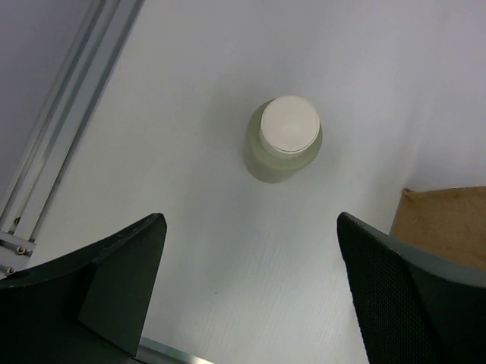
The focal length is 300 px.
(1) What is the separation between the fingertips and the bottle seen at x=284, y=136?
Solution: approx. 10.8 cm
